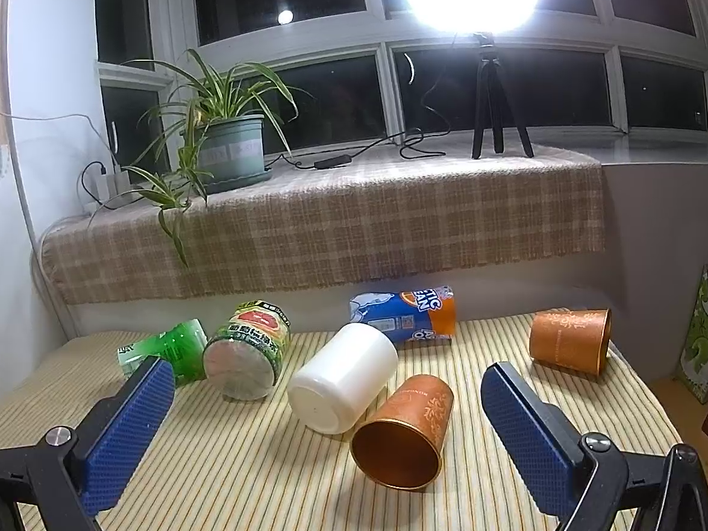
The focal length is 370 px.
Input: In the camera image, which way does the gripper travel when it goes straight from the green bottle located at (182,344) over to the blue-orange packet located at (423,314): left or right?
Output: right
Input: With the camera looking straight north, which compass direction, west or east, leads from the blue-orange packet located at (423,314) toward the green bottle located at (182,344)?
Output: west
